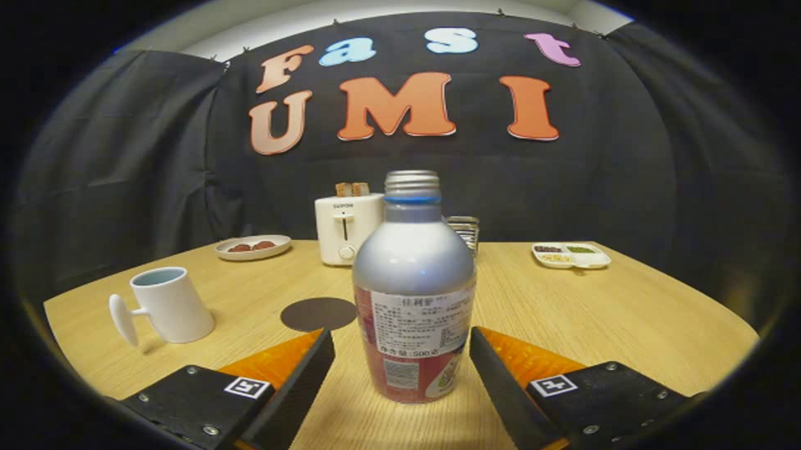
How much jaw opening does the silver bottle require, in mm?
approx. 68 millimetres

How far from the camera would you say the white cup is, in mm?
approx. 221 millimetres

What's the distance from my viewpoint to the white toaster, in mm?
approx. 541 millimetres

Which is further off, the divided dish or the dark round coaster?
the divided dish

